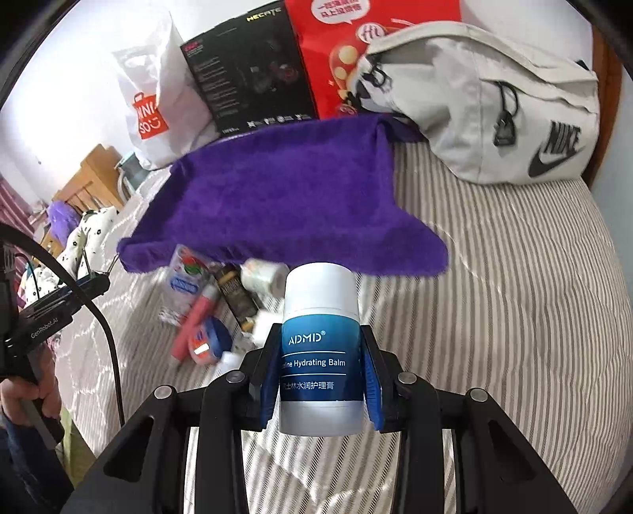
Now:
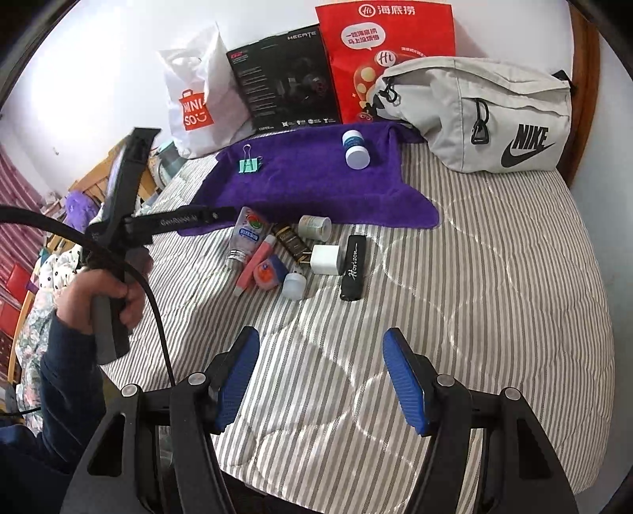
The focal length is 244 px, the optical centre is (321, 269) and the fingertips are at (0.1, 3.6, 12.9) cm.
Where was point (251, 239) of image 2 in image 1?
[186, 291]
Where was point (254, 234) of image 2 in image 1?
[190, 285]
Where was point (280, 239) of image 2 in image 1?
[223, 292]
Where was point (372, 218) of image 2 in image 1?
[350, 261]
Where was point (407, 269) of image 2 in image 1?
[397, 347]
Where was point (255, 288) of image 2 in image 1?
[192, 363]
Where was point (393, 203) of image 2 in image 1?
[380, 240]
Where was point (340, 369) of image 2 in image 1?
[298, 482]
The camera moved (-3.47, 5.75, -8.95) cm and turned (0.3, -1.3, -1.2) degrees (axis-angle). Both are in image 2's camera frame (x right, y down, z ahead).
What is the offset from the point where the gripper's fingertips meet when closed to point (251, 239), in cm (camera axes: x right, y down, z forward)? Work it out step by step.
Same point in image 1: (186, 291)
Lens distortion: too large to triangulate
Depth ~ 30.1 cm
Right of the camera ~ -9.0 cm
Down from the camera ~ -3.9 cm
From the fingertips = (right, down, depth) - fingertips = (-9.0, -3.9, 30.1) - (0.1, 3.6, 12.9) = (-9.1, -7.5, 17.2) cm
Between the fingers? no
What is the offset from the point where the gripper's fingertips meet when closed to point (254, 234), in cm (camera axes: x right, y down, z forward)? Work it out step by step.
Same point in image 1: (190, 285)
Lens distortion: too large to triangulate
Depth ~ 30.4 cm
Right of the camera ~ -8.7 cm
Down from the camera ~ -4.5 cm
From the fingertips = (right, down, depth) - fingertips = (-8.7, -4.5, 30.4) - (0.1, 3.6, 12.9) = (-8.8, -8.1, 17.5) cm
Between the fingers? no
